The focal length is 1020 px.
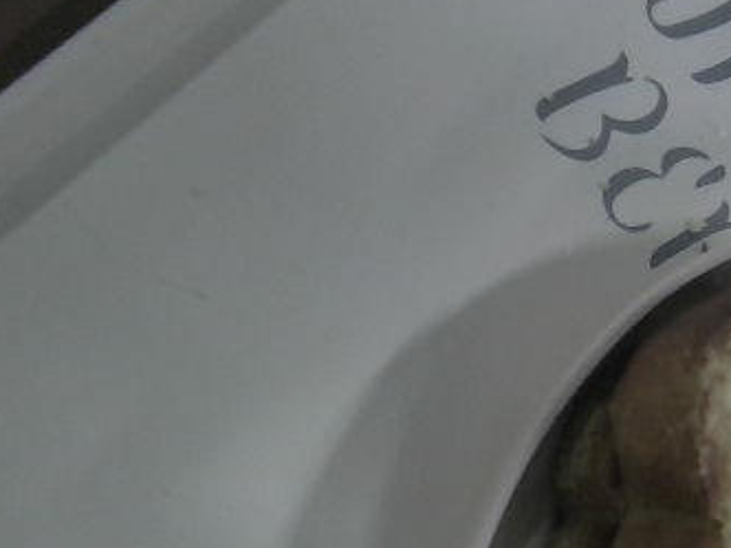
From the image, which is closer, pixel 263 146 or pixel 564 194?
pixel 263 146

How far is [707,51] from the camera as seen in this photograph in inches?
8.82

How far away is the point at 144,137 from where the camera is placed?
6.83 inches

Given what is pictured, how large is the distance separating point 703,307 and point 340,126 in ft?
0.236

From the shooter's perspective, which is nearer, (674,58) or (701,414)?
(701,414)

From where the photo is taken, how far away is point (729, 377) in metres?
0.160

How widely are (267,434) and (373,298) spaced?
0.032 m

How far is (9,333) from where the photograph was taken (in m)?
0.163

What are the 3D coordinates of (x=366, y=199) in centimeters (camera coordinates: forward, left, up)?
(18.9, 0.0, 1.4)

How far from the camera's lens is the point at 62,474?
0.165m

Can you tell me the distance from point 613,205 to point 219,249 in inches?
3.31

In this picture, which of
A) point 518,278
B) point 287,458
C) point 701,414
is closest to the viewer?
point 701,414

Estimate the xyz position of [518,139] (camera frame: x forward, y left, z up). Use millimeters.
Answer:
(203, -30, 27)

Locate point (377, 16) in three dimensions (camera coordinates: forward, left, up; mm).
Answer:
(193, -2, 48)

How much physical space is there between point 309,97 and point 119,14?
35 mm

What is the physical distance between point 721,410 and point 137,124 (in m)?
0.105

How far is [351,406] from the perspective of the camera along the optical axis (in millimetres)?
185

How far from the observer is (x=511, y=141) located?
0.665ft

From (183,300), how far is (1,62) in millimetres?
47

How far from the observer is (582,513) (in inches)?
7.11

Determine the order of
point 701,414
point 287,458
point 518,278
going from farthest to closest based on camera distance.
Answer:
point 518,278, point 287,458, point 701,414

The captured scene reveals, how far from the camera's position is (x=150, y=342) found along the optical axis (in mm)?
172

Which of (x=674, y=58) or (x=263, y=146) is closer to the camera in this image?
(x=263, y=146)
